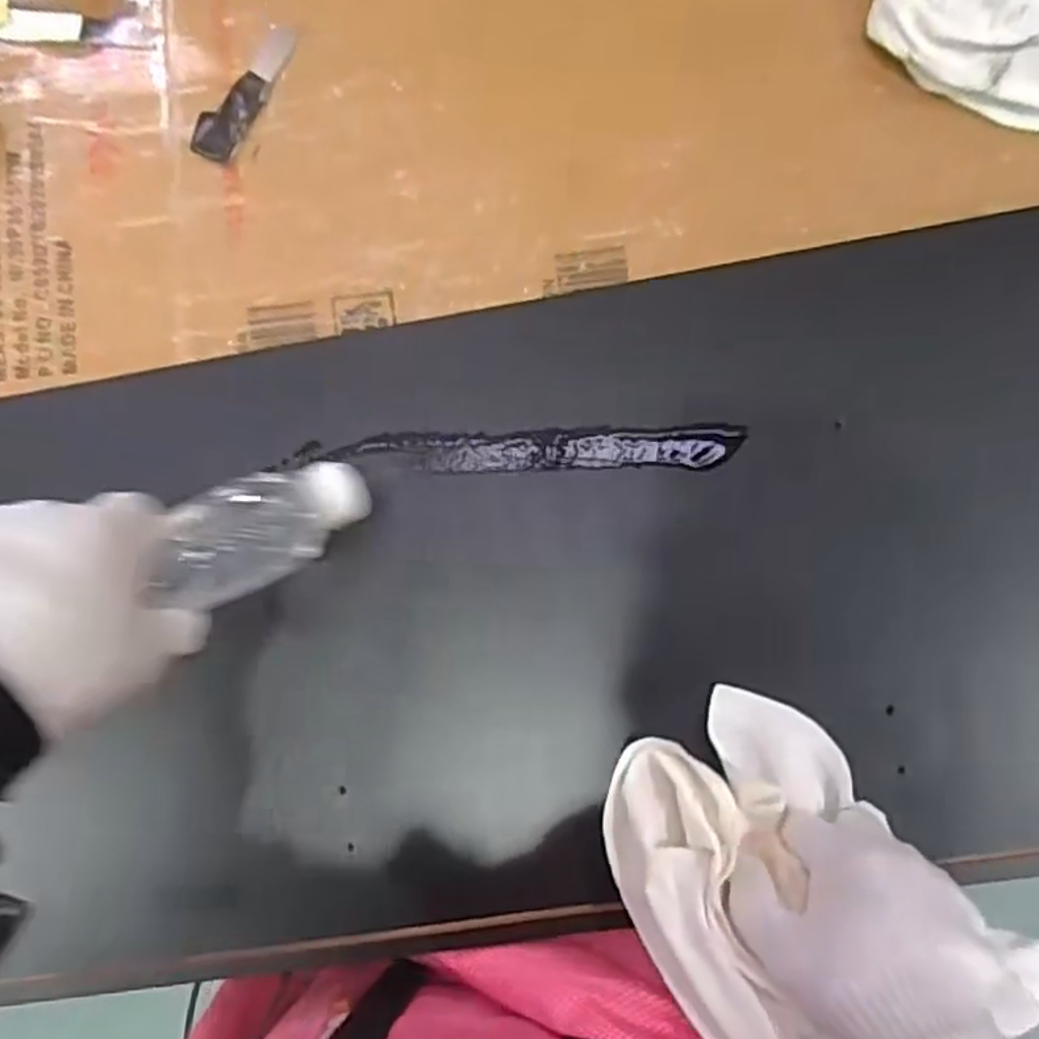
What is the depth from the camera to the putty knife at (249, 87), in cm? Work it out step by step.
Edges: (288, 28), (202, 159)
Real size parallel to the image plane ~ 9.6 cm
Size in pixels = sqrt((288 - 202)**2 + (159 - 28)**2) = 157 px
Focal length ~ 850 px
Depth = focal length * real size / size in pixels = 850 * 9.6 / 157 = 52.0 cm
